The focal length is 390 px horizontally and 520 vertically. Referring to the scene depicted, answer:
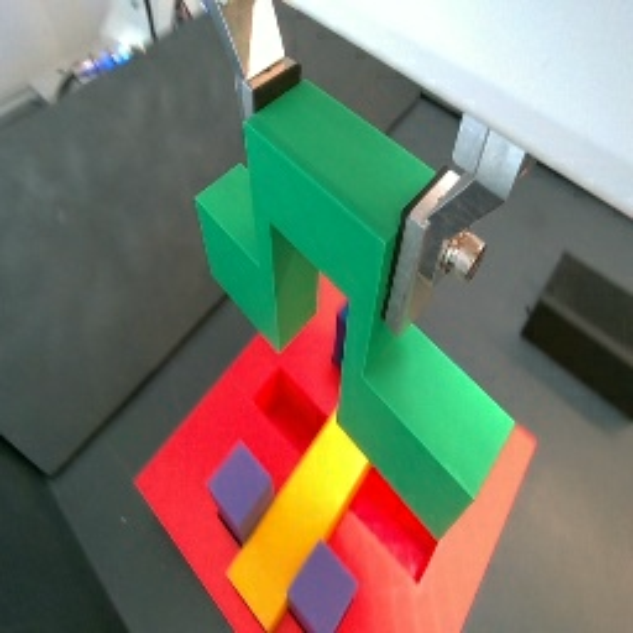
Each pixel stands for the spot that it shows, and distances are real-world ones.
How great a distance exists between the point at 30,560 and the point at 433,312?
0.397m

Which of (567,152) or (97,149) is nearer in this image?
(567,152)

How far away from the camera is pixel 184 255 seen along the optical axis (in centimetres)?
41.5

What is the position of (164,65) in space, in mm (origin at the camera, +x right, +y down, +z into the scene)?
(-150, -197, 398)

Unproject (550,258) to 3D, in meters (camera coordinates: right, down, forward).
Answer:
(0.298, -0.057, 0.475)

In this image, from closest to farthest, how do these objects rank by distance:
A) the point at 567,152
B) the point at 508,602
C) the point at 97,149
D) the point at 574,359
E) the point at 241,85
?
the point at 567,152
the point at 241,85
the point at 508,602
the point at 97,149
the point at 574,359

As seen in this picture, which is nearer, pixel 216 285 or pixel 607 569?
pixel 607 569

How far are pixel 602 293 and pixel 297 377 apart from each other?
1.122 feet

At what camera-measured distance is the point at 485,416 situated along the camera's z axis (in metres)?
0.155

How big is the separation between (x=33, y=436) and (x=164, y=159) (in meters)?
0.232

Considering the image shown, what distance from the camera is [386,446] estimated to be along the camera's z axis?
0.566 ft

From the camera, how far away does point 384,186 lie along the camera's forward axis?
12.7 cm

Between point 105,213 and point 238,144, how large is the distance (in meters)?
0.158

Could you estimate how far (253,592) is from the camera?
0.241 metres

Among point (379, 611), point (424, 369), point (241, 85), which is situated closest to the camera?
point (241, 85)

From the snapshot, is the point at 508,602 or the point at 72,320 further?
the point at 72,320

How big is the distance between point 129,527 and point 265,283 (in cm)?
24.8

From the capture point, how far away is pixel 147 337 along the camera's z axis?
1.298ft

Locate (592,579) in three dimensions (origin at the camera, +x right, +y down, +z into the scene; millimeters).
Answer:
(233, 161, 316)

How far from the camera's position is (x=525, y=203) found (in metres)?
0.519

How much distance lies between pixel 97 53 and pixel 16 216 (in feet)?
1.226

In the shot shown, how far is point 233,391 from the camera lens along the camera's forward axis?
0.334m

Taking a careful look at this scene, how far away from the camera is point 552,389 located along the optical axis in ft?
1.294
